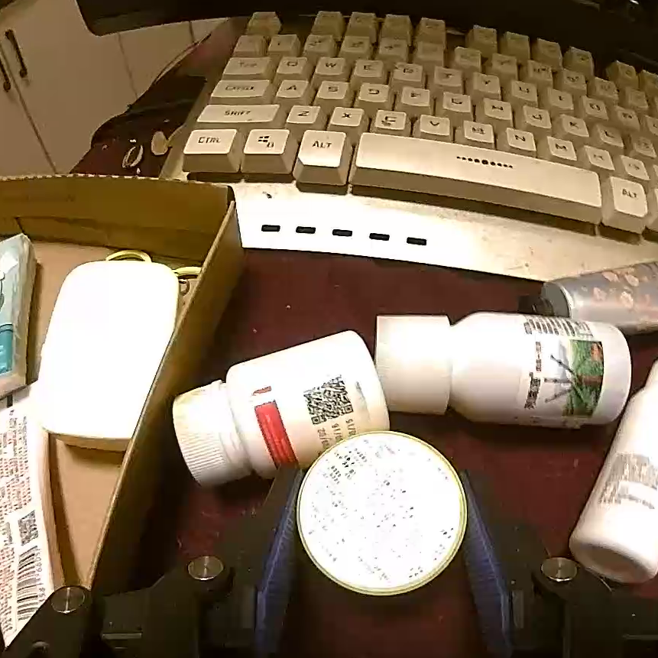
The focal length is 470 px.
- How far away does the white pill bottle sit from the point where this was shot?
- about 4.6in
- How wide is the round yellow-rimmed tin where the fingers would close on it?
- about 1.5in
- the depth at the round yellow-rimmed tin?
- about 4.0in
